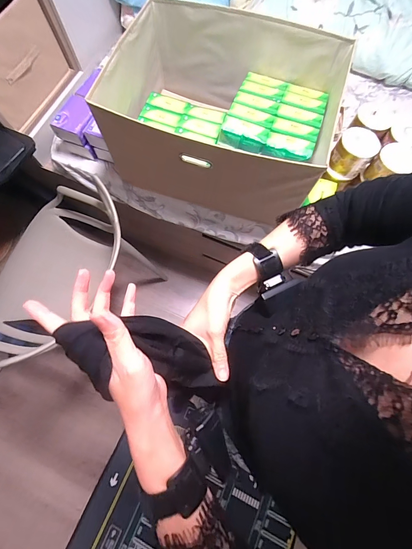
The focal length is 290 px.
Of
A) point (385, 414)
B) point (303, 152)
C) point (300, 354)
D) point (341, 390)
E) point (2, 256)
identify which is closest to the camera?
point (385, 414)

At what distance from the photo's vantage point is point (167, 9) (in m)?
0.766

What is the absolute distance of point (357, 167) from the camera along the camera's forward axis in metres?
0.838

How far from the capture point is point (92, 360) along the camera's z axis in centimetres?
27.3

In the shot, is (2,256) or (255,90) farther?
(2,256)

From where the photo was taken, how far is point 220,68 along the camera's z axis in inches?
36.30

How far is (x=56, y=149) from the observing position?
1007 mm

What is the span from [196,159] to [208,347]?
1.591 ft

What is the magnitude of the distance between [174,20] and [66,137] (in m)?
0.498

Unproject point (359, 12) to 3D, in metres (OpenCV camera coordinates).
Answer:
(0.598, -1.027, 1.034)

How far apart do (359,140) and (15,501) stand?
6.260 feet

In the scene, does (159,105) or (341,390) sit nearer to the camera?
(341,390)

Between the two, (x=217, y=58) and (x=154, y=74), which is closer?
(x=217, y=58)

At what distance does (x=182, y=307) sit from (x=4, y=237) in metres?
0.952

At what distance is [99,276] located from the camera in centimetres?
109.0

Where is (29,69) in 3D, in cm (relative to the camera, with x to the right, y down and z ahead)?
(-61.2, -71.1, 91.1)

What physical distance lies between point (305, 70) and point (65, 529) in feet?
6.410

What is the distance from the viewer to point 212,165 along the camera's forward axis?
692 mm

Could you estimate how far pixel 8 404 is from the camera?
143.7 cm

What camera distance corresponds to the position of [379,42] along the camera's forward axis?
40.33 inches

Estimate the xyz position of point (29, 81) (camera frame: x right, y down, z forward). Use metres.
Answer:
(-0.622, -0.682, 0.933)

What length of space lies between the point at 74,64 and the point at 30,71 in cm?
23.6

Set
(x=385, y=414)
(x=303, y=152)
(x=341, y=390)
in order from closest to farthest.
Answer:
(x=385, y=414), (x=341, y=390), (x=303, y=152)
